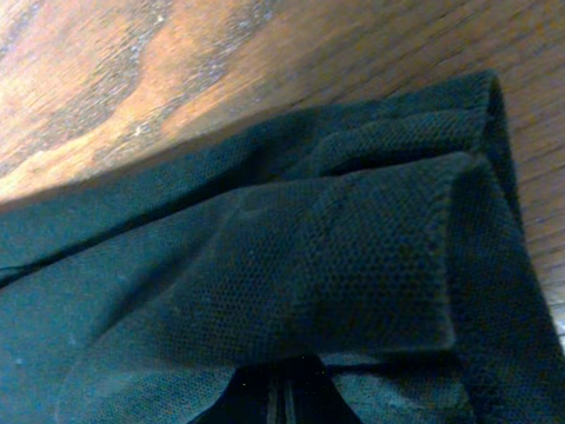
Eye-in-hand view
### Give the end-effector-frame move to the dark fabric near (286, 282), all three parts. No need to be exact.
The dark fabric is 0 centimeters right, 3 centimeters up and 2 centimeters back.

